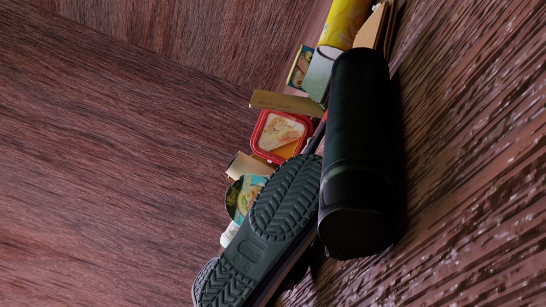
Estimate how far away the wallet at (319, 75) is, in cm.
92.0
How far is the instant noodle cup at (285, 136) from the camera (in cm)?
97.4
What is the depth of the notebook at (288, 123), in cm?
115.1
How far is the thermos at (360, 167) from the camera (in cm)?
44.3
